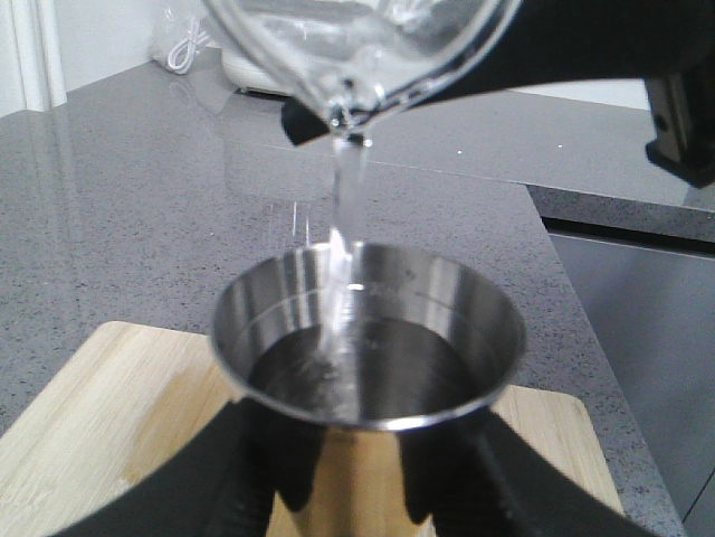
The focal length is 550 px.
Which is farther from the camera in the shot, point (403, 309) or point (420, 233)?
point (420, 233)

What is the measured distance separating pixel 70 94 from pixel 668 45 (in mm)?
822

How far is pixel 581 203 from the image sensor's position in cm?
69.6

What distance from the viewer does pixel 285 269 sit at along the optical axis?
0.359 ft

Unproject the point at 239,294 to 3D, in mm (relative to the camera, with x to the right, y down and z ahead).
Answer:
(-21, 9, 99)

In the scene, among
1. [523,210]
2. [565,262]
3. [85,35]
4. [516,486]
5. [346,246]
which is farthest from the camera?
[85,35]

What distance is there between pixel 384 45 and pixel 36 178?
519 mm

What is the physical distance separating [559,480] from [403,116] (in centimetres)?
87.8

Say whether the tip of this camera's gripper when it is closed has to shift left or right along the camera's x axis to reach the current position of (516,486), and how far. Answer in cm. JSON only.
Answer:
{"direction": "right", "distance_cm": 2.1}

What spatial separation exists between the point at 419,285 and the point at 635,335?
75.8 centimetres

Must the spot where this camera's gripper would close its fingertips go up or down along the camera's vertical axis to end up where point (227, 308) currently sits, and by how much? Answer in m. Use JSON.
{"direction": "up", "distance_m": 0.022}

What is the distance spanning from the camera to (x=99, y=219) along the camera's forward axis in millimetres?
459

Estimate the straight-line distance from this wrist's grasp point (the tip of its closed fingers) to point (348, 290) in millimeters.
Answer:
24

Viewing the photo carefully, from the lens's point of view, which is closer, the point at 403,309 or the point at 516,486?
the point at 516,486

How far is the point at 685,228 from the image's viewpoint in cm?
69.6

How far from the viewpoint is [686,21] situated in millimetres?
93

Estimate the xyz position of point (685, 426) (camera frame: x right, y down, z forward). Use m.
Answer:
(0.483, 0.266, 0.821)

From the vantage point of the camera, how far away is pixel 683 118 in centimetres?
13.2

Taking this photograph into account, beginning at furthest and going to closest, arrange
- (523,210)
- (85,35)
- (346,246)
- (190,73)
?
1. (190,73)
2. (85,35)
3. (523,210)
4. (346,246)

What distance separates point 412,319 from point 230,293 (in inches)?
1.50

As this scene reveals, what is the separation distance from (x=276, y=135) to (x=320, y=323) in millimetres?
645

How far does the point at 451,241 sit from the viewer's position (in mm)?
519

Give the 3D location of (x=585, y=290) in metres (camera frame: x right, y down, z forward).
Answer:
(0.306, 0.059, 0.743)

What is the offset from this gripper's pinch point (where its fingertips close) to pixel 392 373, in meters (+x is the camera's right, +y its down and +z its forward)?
(0.008, -0.006, 0.001)

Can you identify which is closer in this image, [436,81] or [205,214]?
[436,81]

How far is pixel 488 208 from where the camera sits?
0.606m

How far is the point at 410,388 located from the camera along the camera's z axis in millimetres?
116
